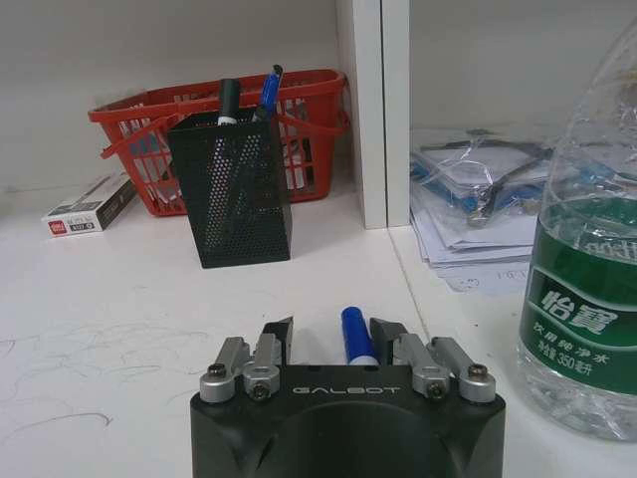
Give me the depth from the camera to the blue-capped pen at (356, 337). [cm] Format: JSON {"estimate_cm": 19.2}
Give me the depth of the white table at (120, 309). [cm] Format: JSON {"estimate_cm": 27.8}
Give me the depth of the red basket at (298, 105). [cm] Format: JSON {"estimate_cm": 35.1}
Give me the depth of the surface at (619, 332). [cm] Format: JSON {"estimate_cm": 13.2}
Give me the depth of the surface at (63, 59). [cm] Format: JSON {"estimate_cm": 49.1}
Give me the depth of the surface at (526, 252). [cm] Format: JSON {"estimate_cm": 27.2}
